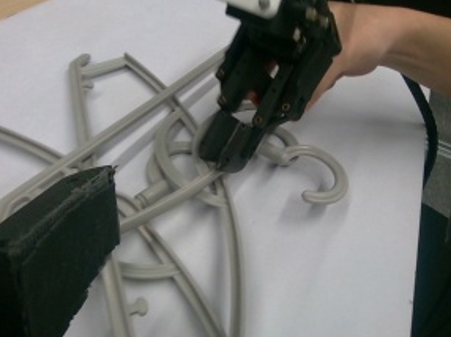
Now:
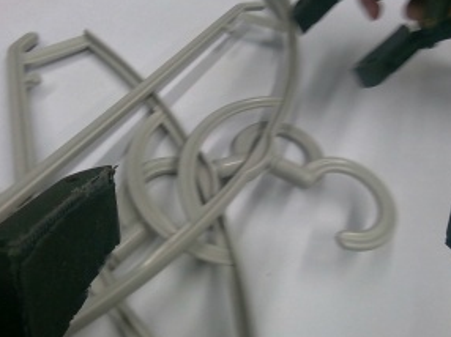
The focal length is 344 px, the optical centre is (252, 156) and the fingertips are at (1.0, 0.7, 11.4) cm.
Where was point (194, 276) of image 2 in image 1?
[202, 217]
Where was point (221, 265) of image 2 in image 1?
[221, 208]
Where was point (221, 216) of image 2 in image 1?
[221, 176]
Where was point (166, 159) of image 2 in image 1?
[184, 142]
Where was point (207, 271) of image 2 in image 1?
[211, 214]
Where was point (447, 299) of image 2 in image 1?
[387, 243]
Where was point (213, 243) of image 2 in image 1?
[215, 193]
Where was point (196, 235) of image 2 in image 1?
[201, 187]
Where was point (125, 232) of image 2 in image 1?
[154, 184]
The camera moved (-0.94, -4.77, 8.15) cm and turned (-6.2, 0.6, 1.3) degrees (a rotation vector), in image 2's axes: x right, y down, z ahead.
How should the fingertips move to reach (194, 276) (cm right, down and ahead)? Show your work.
Match in image 1: (202, 217)
Lens distortion: small
Corrected for the turn = (202, 217) rotated by (6.2, -0.6, -1.3) degrees = (200, 180)
Disparity in y = 180 - 276 = -96 px
Pixels from centre = 180 - 156 = 24 px
Depth = (focal length * move down - pixels from centre * move ahead) / disparity = (344 * (-4.77) - 24 * 8.15) / (-96) = (-1640.88 - 195.6) / (-96) = -1836.48 / (-96) = 19.1 cm
Right of the camera = (x - centre x) * depth / focal length = (194 - 252) * 19.1 / 344 = -3.2 cm
Down from the camera = (y - centre y) * depth / focal length = (276 - 156) * 19.1 / 344 = 6.7 cm
Offset = (right, down, depth) - fingertips = (-3.2, 6.7, 19.1) - (1.0, 0.7, 11.4) = (-4.2, 6.0, 7.7) cm
Is that point where the fingertips would close? no
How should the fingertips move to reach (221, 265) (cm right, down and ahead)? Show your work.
Match in image 1: (221, 208)
Lens distortion: small
Corrected for the turn = (221, 208) rotated by (6.2, -0.6, -1.3) degrees = (218, 171)
Disparity in y = 171 - 265 = -94 px
Pixels from centre = 171 - 156 = 15 px
Depth = (focal length * move down - pixels from centre * move ahead) / disparity = (344 * (-4.77) - 15 * 8.15) / (-94) = (-1640.88 - 122.25) / (-94) = -1763.13 / (-94) = 18.8 cm
Right of the camera = (x - centre x) * depth / focal length = (221 - 252) * 18.8 / 344 = -1.7 cm
Down from the camera = (y - centre y) * depth / focal length = (265 - 156) * 18.8 / 344 = 6.0 cm
Offset = (right, down, depth) - fingertips = (-1.7, 6.0, 18.8) - (1.0, 0.7, 11.4) = (-2.7, 5.3, 7.4) cm
Is that point where the fingertips would close? no
